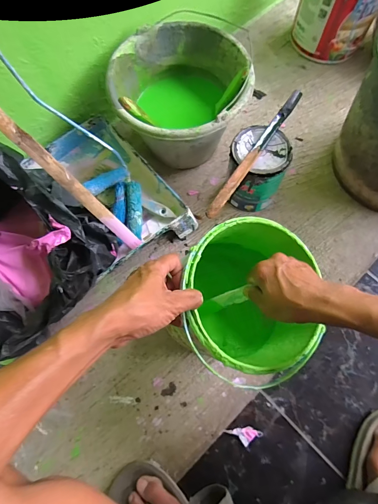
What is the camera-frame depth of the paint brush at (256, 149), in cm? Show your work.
Edge pixels: (300, 91), (207, 217)
Actual size parallel to the image plane: about 26.5 cm
Size in pixels = sqrt((300 - 207)^2 + (217 - 91)^2) = 157 px
Focal length: about 300 px
Depth = focal length * actual size / size in pixels = 300 * 26.5 / 157 = 50.6 cm
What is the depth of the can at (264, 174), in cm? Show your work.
Edge pixels: (259, 125), (259, 211)
Actual size parallel to the image plane: about 16.5 cm
Size in pixels = 211 - 125 = 86 px
Depth = focal length * actual size / size in pixels = 300 * 16.5 / 86 = 57.6 cm
